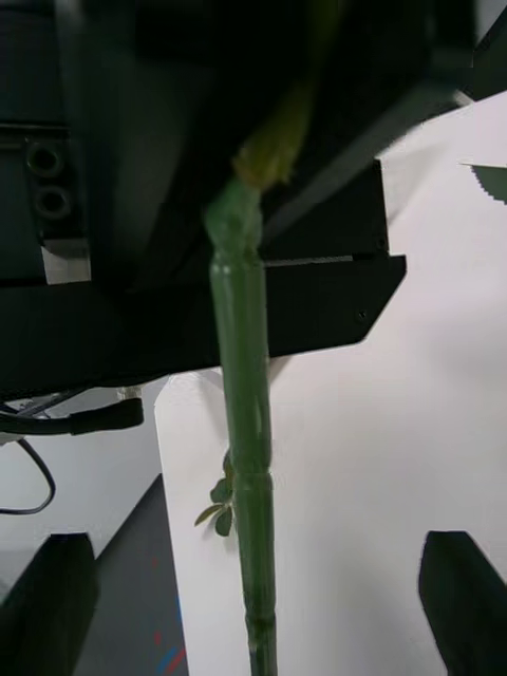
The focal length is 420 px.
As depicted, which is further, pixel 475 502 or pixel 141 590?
pixel 141 590

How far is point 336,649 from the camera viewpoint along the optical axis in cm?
28.5

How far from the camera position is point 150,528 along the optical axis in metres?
2.32

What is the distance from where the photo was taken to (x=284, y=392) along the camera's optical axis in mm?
537

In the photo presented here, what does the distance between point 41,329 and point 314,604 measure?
0.34m

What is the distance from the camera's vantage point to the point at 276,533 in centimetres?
39.8

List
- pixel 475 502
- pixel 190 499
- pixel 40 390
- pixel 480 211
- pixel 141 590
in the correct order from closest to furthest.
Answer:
pixel 40 390 < pixel 475 502 < pixel 480 211 < pixel 190 499 < pixel 141 590

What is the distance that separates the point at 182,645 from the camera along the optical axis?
1.57 m

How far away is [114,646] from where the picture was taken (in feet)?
6.36

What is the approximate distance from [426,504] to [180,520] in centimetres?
37.4

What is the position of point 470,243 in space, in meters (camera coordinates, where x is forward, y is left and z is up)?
(0.411, -0.222, 0.096)

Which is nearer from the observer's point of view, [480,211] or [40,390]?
[40,390]

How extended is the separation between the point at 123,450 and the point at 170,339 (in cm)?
263.4

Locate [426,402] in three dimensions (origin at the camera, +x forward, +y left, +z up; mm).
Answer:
(344, -148, -53)

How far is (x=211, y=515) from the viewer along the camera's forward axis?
50.8 centimetres

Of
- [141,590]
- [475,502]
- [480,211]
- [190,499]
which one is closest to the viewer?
[475,502]

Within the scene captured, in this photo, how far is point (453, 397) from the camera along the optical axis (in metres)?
0.33

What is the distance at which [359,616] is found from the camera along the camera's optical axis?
28.4 centimetres

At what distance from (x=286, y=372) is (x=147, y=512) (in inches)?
88.86

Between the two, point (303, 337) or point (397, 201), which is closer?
point (303, 337)

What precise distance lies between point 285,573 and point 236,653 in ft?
0.26

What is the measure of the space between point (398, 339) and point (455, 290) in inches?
2.73

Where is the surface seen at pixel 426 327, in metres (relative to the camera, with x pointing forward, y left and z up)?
(0.395, -0.170, 0.011)
